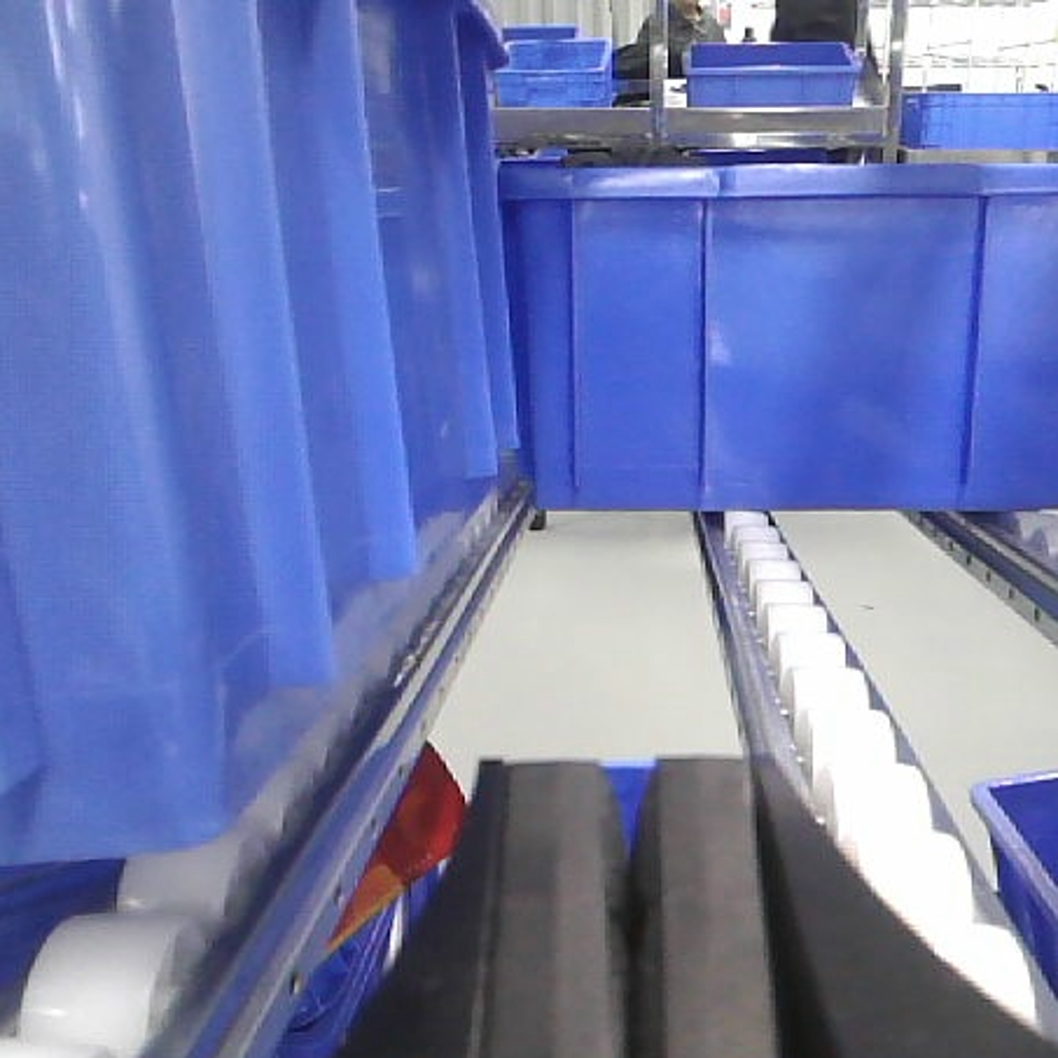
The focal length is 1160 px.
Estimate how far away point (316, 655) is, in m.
0.234
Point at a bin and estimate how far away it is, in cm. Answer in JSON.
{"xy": [743, 337], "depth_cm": 58.7}
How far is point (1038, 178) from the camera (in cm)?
55.2
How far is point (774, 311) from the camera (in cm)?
58.2
